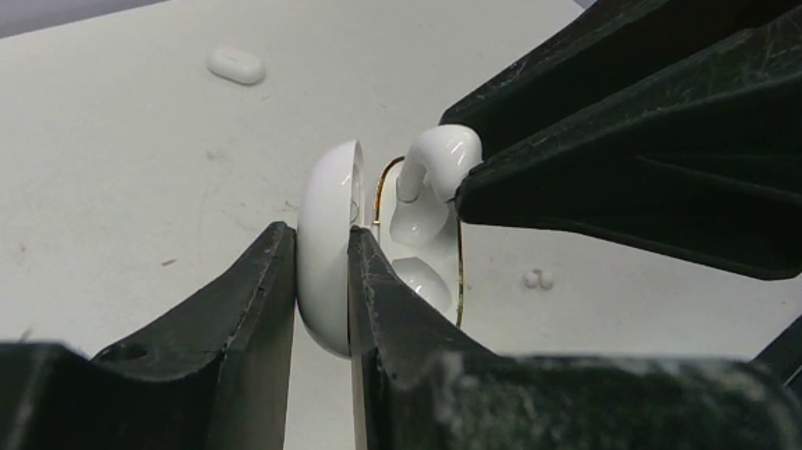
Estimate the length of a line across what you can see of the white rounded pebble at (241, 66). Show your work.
True span ≈ 6.8 cm
Endpoints: (209, 55), (264, 75)
Span in the image = sqrt((264 - 209)^2 + (75 - 55)^2) = 59 px
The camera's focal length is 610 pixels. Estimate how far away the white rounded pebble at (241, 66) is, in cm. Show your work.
Distance from the camera = focal length * true span / span in the image = 610 * 6.8 / 59 = 70.3 cm
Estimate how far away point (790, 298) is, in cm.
61.8
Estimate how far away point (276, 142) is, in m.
0.642
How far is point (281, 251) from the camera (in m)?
0.121
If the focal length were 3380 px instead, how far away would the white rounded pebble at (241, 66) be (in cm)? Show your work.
Distance from the camera = focal length * true span / span in the image = 3380 * 6.8 / 59 = 389.6 cm
